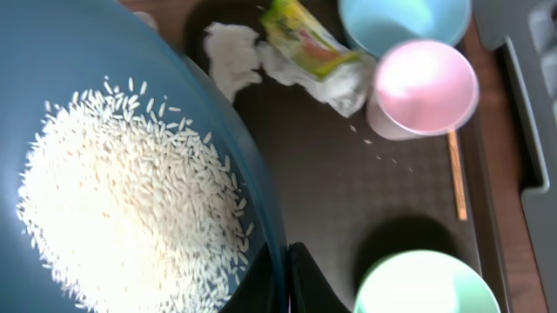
- The point at (220,16) and the point at (332,68): which of them is farther from the lens?
- The point at (220,16).
- From the camera, how far is the point at (297,163)?
- 0.304 metres.
- From this vantage point, how far off is the point at (410,228)?
- 0.286 metres.
- What distance is the point at (129,154) from the camera at?
- 0.143 metres.
- Find the distance between the point at (82,218) and the camera.
- 0.156 metres.
- Distance from the point at (297,163) to the point at (410,228)?
- 0.133 metres.
